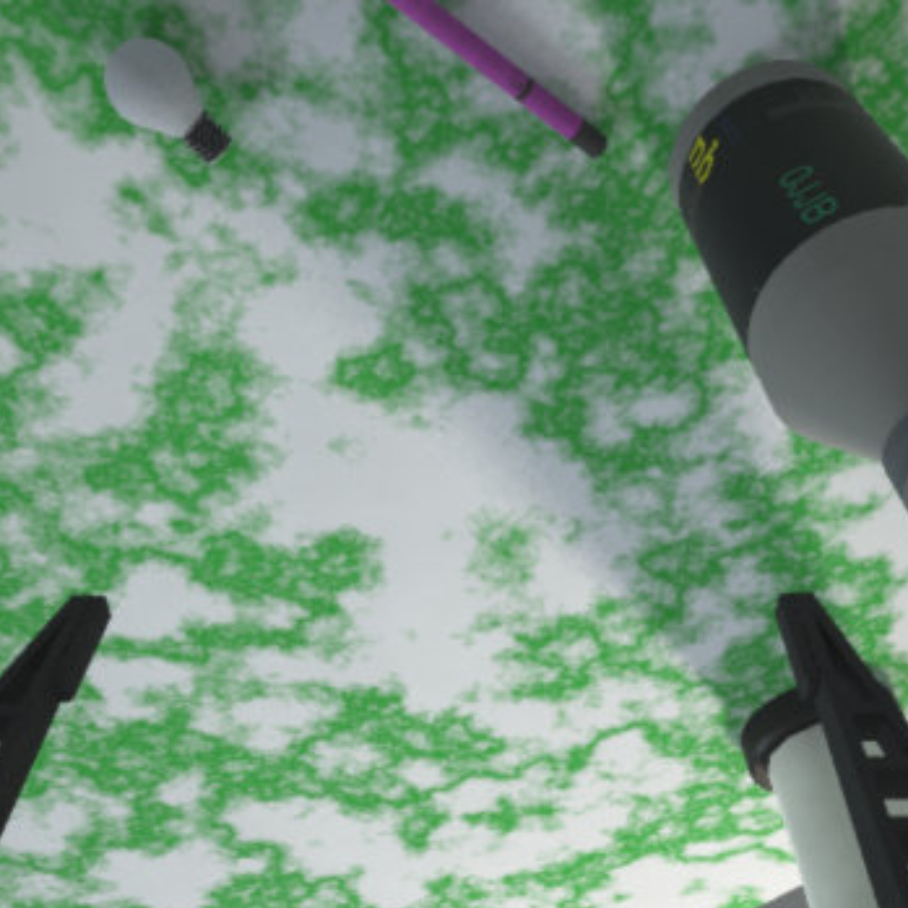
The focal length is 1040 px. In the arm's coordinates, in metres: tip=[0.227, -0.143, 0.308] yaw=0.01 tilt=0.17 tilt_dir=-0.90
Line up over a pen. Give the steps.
Pen: pixel (503, 74)
Going straight down, the gripper lands at: (397, 56)
Offset right in the picture ≈ 0.031 m
Offset up in the picture ≈ -0.003 m
Picture right, in the arm's axes = (cos(yaw), sin(yaw)) = (cos(0.01), sin(0.01)) = (1.000, 0.010)
Picture up, in the arm's axes = (-sin(yaw), cos(yaw)) = (-0.010, 1.000)
Move = offset right × picture right + offset up × picture up = 0.031 × (1.000, 0.010) + (-0.003) × (-0.010, 1.000) = (0.031, -0.003) m
Target = tip + move = (0.227, -0.143) + (0.031, -0.003) = (0.258, -0.146) m
Distance to move = √(0.031² + (-0.003)²) = 0.031 m
Lined up already (within 0.02 m)? 0.031 ≥ 0.02, so no
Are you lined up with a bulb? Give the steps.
Bulb: pixel (162, 97)
Going straight down, the gripper lands at: (397, 56)
Offset right in the picture ≈ -0.066 m
Offset up in the picture ≈ 0.001 m
Picture right, in the arm's axes = (cos(yaw), sin(yaw)) = (cos(0.01), sin(0.01)) = (1.000, 0.010)
Picture up, in the arm's axes = (-sin(yaw), cos(yaw)) = (-0.010, 1.000)
Move = offset right × picture right + offset up × picture up = -0.066 × (1.000, 0.010) + 0.001 × (-0.010, 1.000) = (-0.066, 0.000) m
Target = tip + move = (0.227, -0.143) + (-0.066, 0.000) = (0.161, -0.143) m
Distance to move = √((-0.066)² + 0.000²) = 0.066 m
Lined up (within 0.02 m)? 0.066 ≥ 0.02, so no
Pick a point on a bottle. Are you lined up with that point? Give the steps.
Bottle: pixel (854, 290)
Going straight down, the gripper lands at: (397, 56)
Offset right in the picture ≈ 0.102 m
Offset up in the picture ≈ -0.015 m
Picture right, in the arm's axes = (cos(yaw), sin(yaw)) = (cos(0.01), sin(0.01)) = (1.000, 0.010)
Picture up, in the arm's axes = (-sin(yaw), cos(yaw)) = (-0.010, 1.000)
Move = offset right × picture right + offset up × picture up = 0.102 × (1.000, 0.010) + (-0.015) × (-0.010, 1.000) = (0.102, -0.014) m
Target = tip + move = (0.227, -0.143) + (0.102, -0.014) = (0.329, -0.157) m
Distance to move = √(0.102² + (-0.014)²) = 0.103 m
Lined up (within 0.02 m)? 0.103 ≥ 0.02, so no
